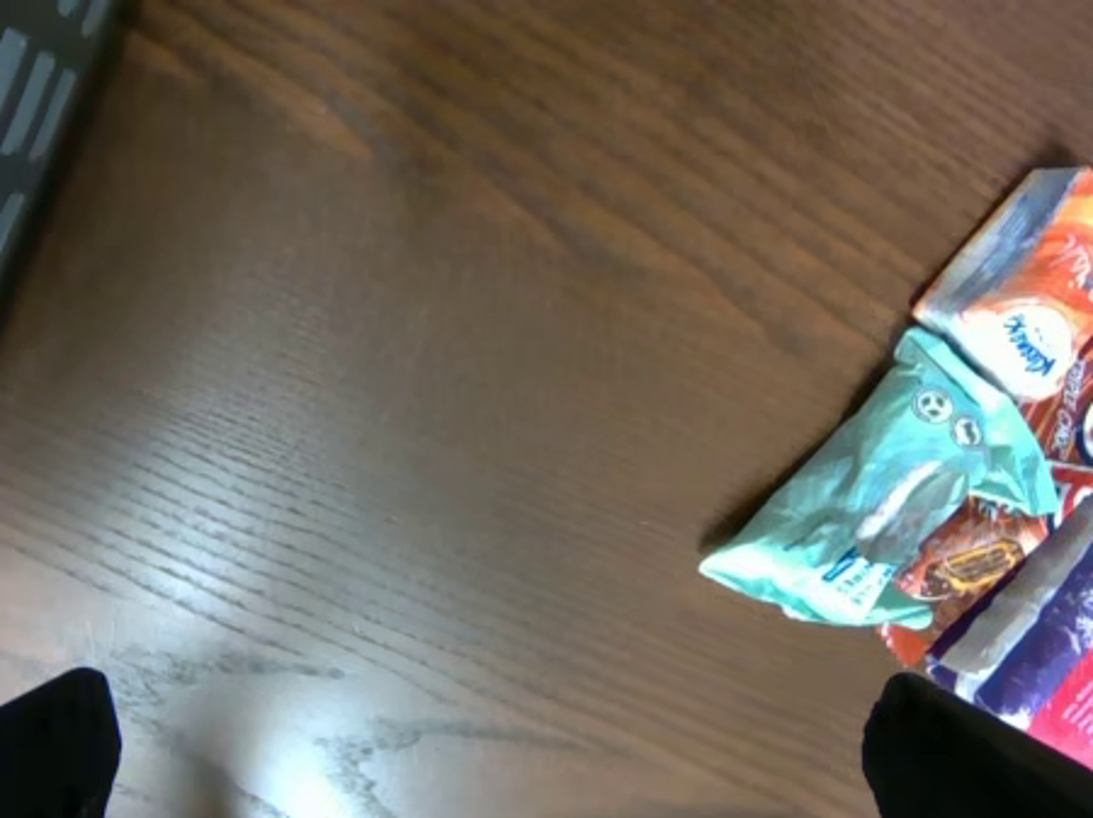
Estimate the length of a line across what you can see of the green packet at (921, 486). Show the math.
True size ≈ 11.1 cm
Edges: (803, 621), (1002, 395)
Size in the image = √((1002 - 803)² + (621 - 395)²) = 301 px
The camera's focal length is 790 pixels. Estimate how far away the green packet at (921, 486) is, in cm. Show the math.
Distance from the camera = focal length · true size / size in the image = 790 · 11.1 / 301 = 29.1 cm
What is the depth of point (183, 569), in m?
0.293
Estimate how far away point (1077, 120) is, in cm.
30.2
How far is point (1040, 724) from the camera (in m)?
0.290
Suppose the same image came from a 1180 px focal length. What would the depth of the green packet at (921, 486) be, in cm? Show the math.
Distance from the camera = focal length · true size / size in the image = 1180 · 11.1 / 301 = 43.5 cm
